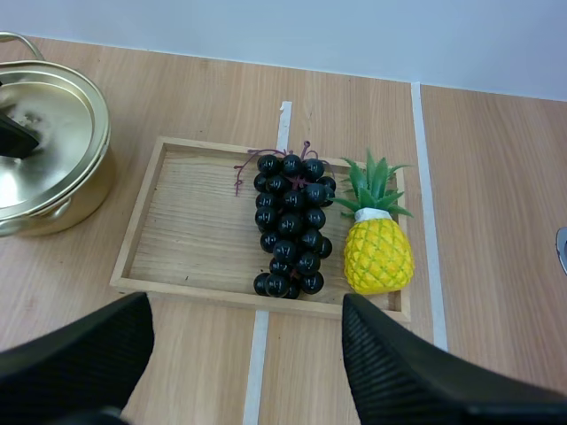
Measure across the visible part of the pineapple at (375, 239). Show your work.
True size ≈ 12.0 cm
Edges: (367, 160), (381, 292)
Size in the image = √((381 − 367)² + (292 − 160)²) = 133 px
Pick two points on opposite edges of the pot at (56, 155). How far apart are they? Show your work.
True size ≈ 15.8 cm
Edges: (57, 64), (57, 231)
Size in the image = 231 − 64 = 167 px
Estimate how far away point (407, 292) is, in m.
0.306
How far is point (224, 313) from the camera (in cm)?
31.0
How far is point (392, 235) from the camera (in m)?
0.283
